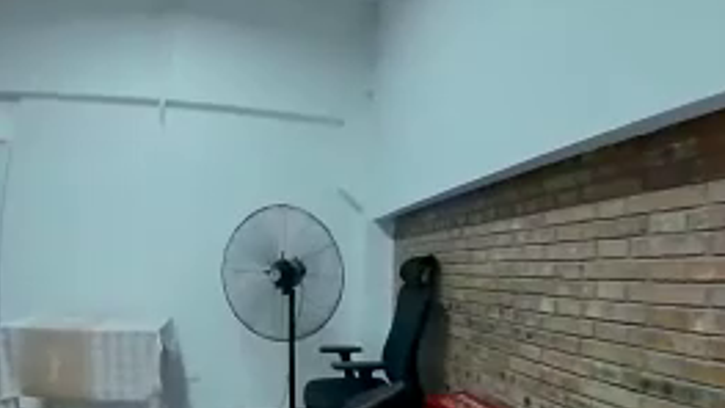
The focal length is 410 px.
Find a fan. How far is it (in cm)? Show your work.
Pixel: (279, 263)
Edge pixels: (254, 330), (342, 286)
Size in pixels = sqrt((342 - 254)^2 + (330 - 286)^2) = 98 px
Physical size: about 57.6 cm
Distance = focal length * physical size / size in pixels = 410 * 57.6 / 98 = 241.0 cm
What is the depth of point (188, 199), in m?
2.438
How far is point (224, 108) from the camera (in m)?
2.545
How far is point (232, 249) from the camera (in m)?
2.275
